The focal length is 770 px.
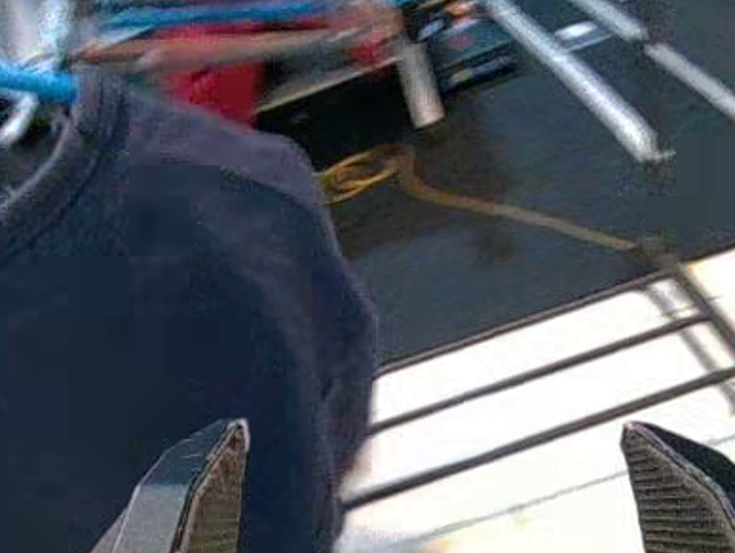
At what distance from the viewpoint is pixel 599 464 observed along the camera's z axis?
94.2 cm

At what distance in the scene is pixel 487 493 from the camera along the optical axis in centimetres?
95.4

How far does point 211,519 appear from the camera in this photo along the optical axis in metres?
0.09

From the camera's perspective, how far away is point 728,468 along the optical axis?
9.1cm

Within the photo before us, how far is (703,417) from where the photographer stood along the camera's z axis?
956mm

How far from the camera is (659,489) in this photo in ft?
0.33

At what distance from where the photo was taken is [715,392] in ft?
3.22

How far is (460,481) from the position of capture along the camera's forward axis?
0.98 meters

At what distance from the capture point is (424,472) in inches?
39.60
